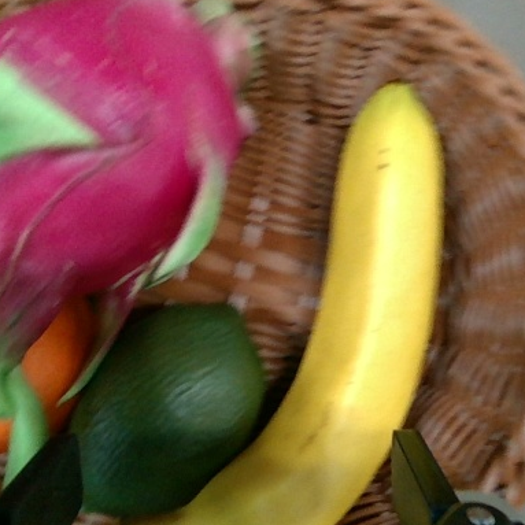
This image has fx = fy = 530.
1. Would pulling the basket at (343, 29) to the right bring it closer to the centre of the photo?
No
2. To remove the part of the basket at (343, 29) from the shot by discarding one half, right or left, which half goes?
Right
